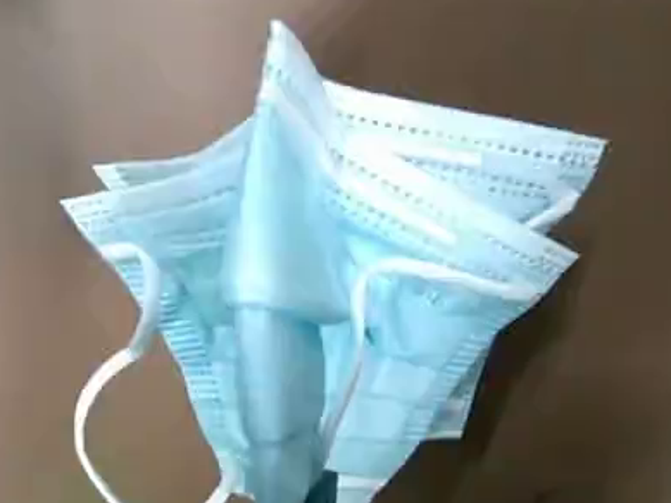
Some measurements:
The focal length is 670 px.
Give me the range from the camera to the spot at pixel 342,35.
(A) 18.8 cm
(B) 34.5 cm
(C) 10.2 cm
A
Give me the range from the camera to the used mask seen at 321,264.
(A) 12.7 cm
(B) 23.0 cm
A
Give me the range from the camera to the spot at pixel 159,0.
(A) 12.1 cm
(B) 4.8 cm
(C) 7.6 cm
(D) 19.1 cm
D
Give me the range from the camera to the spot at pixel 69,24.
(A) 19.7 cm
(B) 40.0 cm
A
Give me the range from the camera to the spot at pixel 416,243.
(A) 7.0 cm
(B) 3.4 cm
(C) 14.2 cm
C
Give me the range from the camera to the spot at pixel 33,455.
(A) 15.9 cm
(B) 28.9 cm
B
